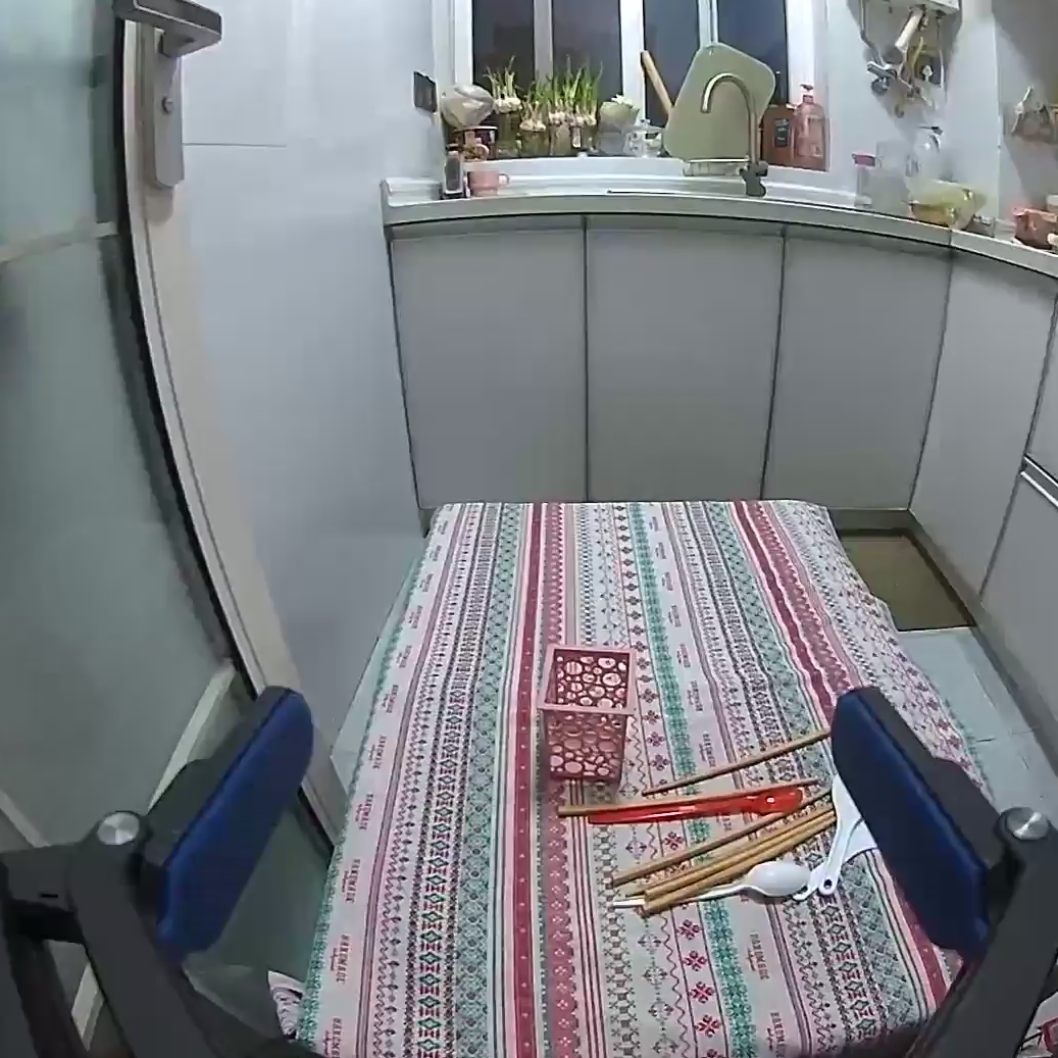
Input: For my lab report, what is the width of the pink slotted utensil holder at (594, 691)? (Unit: centimeters)
Output: 7.3 cm.
Input: Based on this photo, what's the distance between the white spoon at (775, 879) and the pink slotted utensil holder at (594, 691)? (Unit: centimeters)
Output: 23.6 cm.
